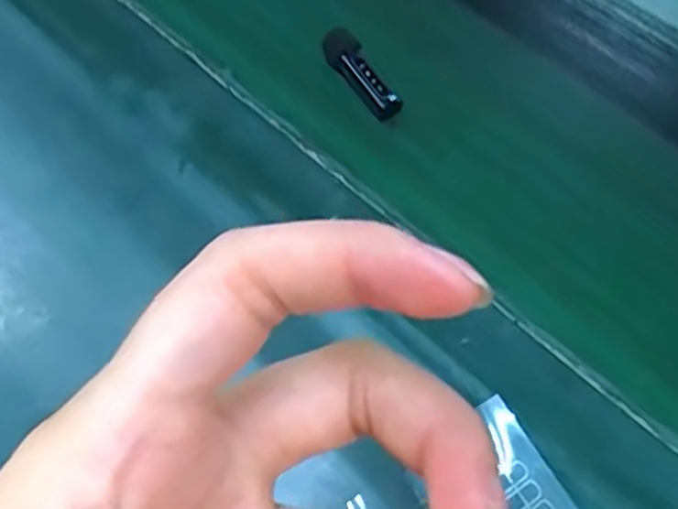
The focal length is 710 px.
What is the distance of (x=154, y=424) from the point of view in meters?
0.099

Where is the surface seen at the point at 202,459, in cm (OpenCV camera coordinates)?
(-2.0, 3.1, 10.6)

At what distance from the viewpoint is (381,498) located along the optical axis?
297mm

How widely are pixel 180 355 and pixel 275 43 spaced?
1.245m

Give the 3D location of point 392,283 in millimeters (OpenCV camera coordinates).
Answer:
(8, 4, 104)

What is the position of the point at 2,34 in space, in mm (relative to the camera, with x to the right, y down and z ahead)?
(-207, -136, 439)

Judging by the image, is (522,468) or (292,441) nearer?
(292,441)

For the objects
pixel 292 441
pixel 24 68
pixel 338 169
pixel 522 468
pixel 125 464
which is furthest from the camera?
pixel 24 68

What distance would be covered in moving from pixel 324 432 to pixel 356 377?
1.1 centimetres

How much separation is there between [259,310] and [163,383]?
0.017m

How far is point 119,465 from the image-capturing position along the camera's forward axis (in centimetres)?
9.7

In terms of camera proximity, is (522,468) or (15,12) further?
(15,12)

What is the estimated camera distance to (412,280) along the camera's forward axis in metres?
0.103

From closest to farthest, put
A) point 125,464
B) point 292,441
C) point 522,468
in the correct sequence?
point 125,464, point 292,441, point 522,468

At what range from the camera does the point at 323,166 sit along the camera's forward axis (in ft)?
1.295

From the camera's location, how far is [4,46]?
437mm

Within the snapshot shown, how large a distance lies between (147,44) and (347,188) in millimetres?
160

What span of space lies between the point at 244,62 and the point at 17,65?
2.945 ft

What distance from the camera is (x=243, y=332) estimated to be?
10.7 centimetres

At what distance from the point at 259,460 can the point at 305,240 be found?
0.041 m

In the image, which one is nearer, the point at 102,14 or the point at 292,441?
the point at 292,441

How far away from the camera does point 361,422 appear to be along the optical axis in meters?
0.123

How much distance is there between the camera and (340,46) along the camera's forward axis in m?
0.413
